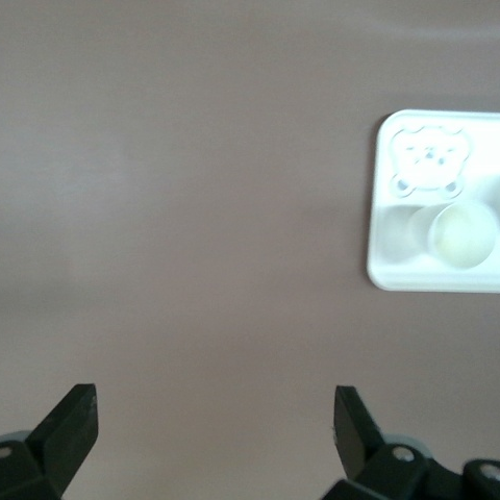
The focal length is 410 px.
**does the cup at (458, 233) fall within 9in of gripper tips
Answer yes or no.**
no

